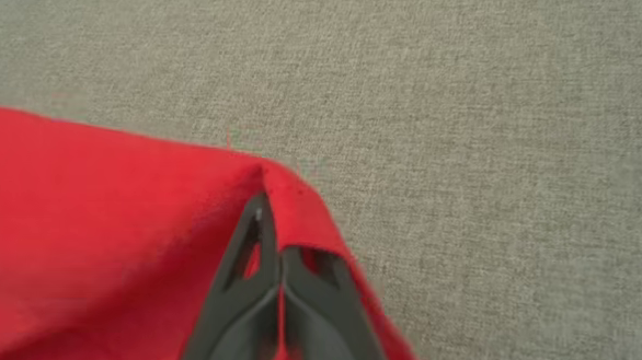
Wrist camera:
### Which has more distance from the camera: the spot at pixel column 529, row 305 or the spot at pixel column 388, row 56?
The spot at pixel column 388, row 56, I'd say.

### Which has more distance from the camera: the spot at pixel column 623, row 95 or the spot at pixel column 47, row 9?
The spot at pixel column 47, row 9, I'd say.

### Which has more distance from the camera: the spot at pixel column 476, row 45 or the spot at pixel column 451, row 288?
The spot at pixel column 476, row 45, I'd say.

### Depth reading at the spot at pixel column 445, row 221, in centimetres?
It's roughly 18 centimeters from the lens.

